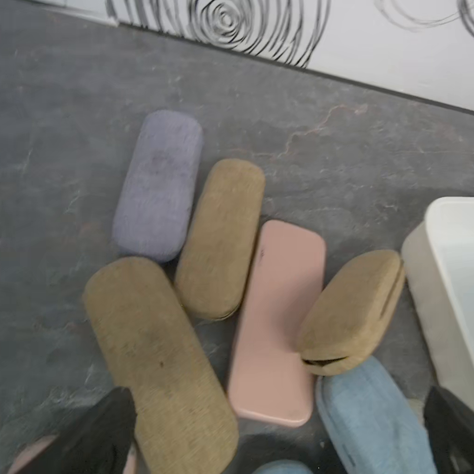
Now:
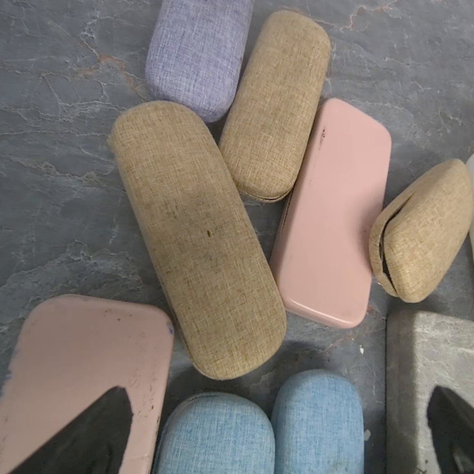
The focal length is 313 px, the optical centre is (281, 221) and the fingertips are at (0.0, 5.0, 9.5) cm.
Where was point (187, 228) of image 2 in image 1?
[143, 363]
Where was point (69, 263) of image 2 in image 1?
[51, 406]
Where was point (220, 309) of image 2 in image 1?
[173, 431]
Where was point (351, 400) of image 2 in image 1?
out of view
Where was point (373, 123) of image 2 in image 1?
[307, 233]
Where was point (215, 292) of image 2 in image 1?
[169, 416]
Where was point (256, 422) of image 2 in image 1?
out of view
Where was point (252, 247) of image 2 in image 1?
[201, 368]
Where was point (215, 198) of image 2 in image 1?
[167, 332]
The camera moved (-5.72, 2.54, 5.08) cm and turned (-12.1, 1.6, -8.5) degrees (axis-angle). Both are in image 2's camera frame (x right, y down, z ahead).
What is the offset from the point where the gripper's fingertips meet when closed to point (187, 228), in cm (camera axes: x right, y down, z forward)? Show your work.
Same point in image 1: (143, 363)
Lens distortion: small
Without the rotation = (143, 363) rotated by (12.1, -1.6, 8.5) degrees = (128, 270)
Parallax in x = 128 - 187 = -59 px
Pixels from centre = 128 - 281 = -153 px
Depth = (focal length * move right - pixels from centre * move ahead) / parallax = (313 * (-5.72) - (-153) * 5.08) / (-59) = (-1790.36 - (-777.24)) / (-59) = -1013.12 / (-59) = 17.2 cm
Right of the camera = (x - centre x) * depth / focal length = (187 - 281) * 17.2 / 313 = -5.2 cm
Down from the camera = (y - centre y) * depth / focal length = (228 - 221) * 17.2 / 313 = 0.4 cm
From the fingertips = (right, down, depth) - fingertips = (-5.2, 0.4, 17.2) - (0.0, 5.0, 9.5) = (-5.2, -4.6, 7.7) cm
Would the fingertips close on that exact spot? no
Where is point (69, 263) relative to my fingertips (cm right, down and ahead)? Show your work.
Same point in image 1: (51, 406)
Lens distortion: small, but non-square pixels can throw off triangulation
Depth: about 18.1 cm
Right of the camera = (x - centre x) * depth / focal length = (69 - 281) * 18.1 / 313 = -12.3 cm
Down from the camera = (y - centre y) * depth / focal length = (263 - 221) * 18.1 / 313 = 2.4 cm
From the fingertips = (right, down, depth) - fingertips = (-12.3, 2.4, 18.1) - (0.0, 5.0, 9.5) = (-12.3, -2.6, 8.6) cm
Would the fingertips close on that exact spot? no
